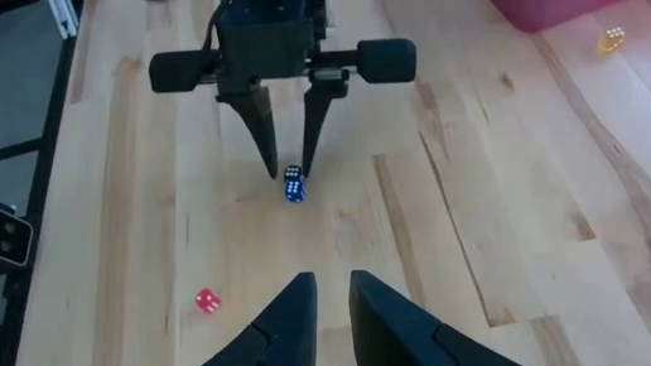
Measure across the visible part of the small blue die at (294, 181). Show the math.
Actual span ≈ 3.0 cm
Edge pixels: (294, 165), (294, 202)
Span in the image = 202 - 165 = 37 px
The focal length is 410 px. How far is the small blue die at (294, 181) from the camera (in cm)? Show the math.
Depth = focal length · actual span / span in the image = 410 · 3.0 / 37 = 33.2 cm
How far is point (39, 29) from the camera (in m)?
0.570
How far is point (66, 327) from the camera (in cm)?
33.6
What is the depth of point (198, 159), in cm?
38.7
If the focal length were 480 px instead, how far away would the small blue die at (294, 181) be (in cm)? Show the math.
Depth = focal length · actual span / span in the image = 480 · 3.0 / 37 = 38.9 cm
